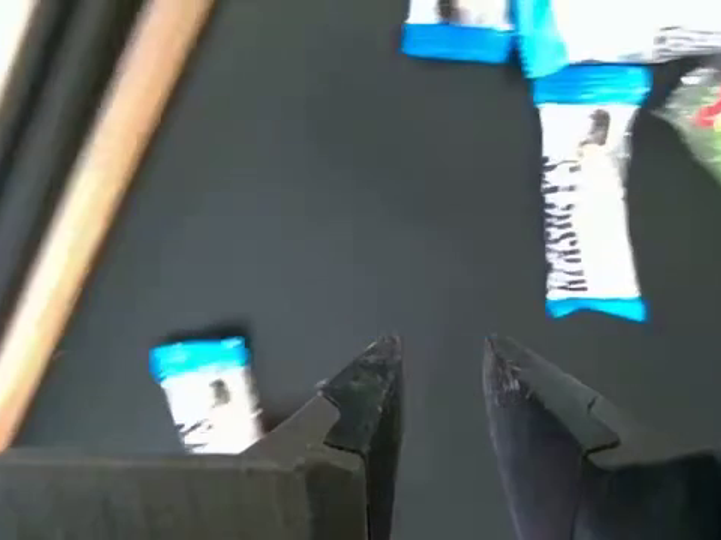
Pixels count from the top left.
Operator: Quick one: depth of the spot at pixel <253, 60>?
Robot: 16.4 centimeters
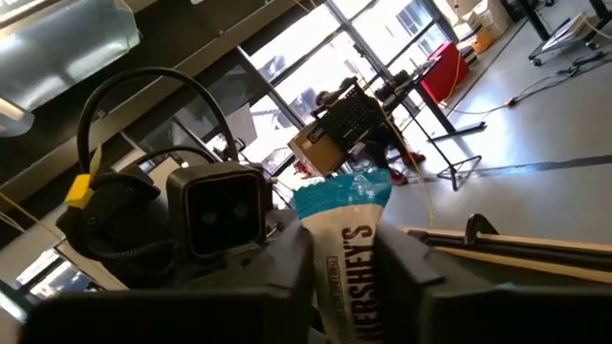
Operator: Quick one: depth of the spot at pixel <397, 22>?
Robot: 439.1 centimeters
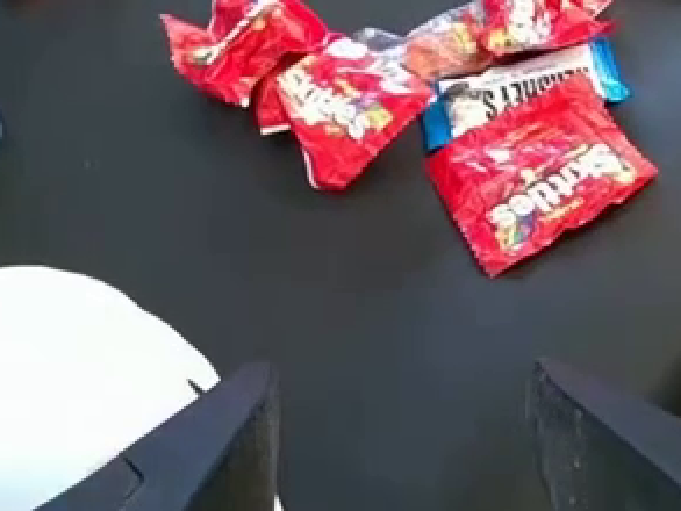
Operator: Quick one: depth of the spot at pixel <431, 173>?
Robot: 34.8 centimeters
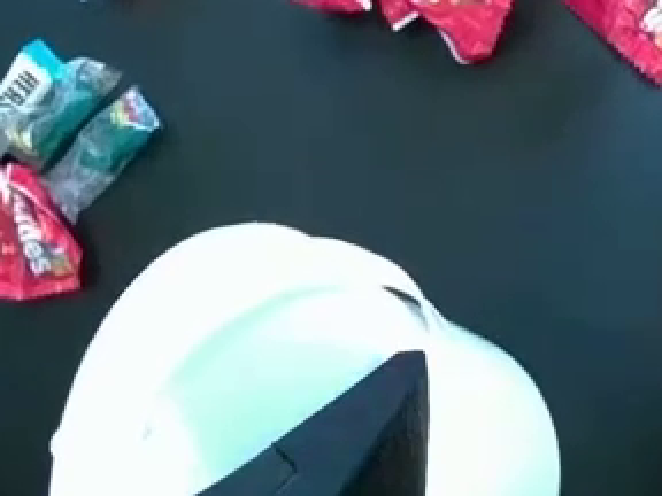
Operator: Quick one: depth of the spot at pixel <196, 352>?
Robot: 27.6 centimeters
